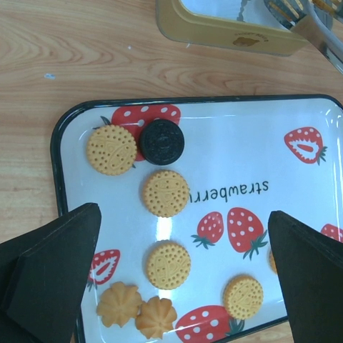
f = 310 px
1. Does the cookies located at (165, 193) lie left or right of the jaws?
left
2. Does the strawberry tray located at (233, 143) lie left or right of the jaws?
right
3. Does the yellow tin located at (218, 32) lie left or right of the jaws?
right
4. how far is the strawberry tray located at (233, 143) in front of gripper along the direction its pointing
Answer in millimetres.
171mm
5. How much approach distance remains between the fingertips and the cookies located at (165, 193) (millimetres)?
104mm
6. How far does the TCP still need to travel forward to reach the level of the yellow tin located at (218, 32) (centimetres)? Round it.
22cm
